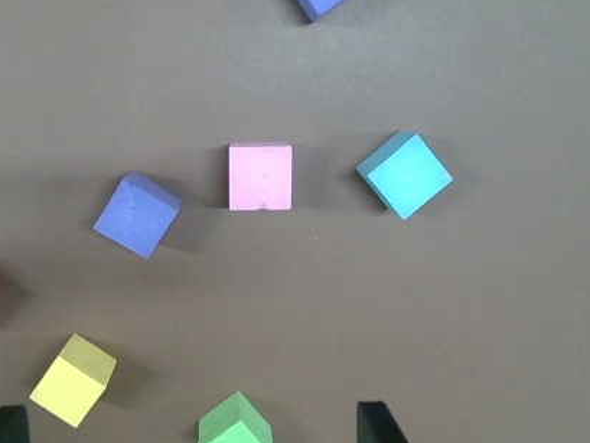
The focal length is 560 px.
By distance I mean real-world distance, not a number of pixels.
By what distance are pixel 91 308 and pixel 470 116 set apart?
17.99 inches

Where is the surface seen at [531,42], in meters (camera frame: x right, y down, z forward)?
(0.237, -0.181, 0.586)

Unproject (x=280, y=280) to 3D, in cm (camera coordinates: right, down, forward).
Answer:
(-1.7, 6.5, 61.8)

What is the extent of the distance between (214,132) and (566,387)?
19.46 inches

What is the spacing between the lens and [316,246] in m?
0.613

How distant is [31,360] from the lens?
0.612 meters

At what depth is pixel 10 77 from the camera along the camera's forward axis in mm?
541

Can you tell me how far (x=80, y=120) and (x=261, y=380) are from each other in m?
0.351

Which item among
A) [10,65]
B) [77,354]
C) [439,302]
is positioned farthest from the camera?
[439,302]

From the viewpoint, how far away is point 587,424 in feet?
2.270

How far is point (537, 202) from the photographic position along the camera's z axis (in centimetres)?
62.5

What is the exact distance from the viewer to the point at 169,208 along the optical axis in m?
0.530

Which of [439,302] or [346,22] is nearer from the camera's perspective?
[346,22]

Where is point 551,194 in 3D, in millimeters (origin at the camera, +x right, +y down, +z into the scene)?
(270, -30, 624)

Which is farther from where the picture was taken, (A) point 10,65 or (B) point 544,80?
(B) point 544,80

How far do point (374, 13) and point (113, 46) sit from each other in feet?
0.871

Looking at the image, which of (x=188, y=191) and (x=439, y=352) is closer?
(x=188, y=191)

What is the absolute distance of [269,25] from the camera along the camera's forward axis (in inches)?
21.94

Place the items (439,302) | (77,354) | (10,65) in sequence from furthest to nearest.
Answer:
(439,302) > (77,354) > (10,65)

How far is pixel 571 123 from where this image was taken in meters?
0.609

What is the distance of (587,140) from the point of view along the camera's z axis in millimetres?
615

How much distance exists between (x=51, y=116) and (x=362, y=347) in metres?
0.423

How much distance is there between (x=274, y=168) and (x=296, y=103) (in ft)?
0.286
